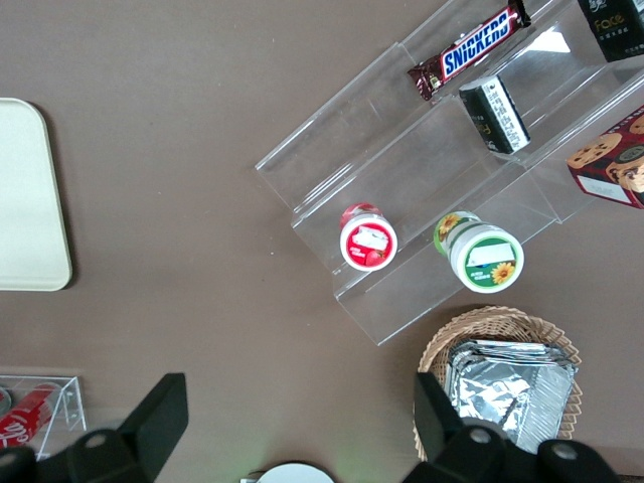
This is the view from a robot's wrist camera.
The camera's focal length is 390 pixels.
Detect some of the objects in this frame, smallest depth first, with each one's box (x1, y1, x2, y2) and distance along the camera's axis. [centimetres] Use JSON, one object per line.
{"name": "white green plastic jar", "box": [434, 211, 524, 294], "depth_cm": 31.0}
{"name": "red cookie box", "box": [567, 106, 644, 209], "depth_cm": 31.3}
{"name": "small black box", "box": [459, 75, 530, 154], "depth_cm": 36.4}
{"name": "white round object", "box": [340, 213, 397, 272], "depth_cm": 37.2}
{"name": "chocolate bar", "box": [408, 0, 530, 101], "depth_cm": 45.1}
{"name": "clear acrylic display stand", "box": [257, 0, 644, 344], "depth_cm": 51.2}
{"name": "silver foil package", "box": [445, 340, 577, 454], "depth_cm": 52.8}
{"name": "wicker basket", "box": [414, 307, 582, 461], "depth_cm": 53.6}
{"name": "red soda can", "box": [0, 383, 60, 448], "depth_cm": 54.4}
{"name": "white plastic tray", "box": [0, 98, 71, 291], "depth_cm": 55.8}
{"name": "clear acrylic display stand", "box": [0, 375, 87, 461], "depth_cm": 63.5}

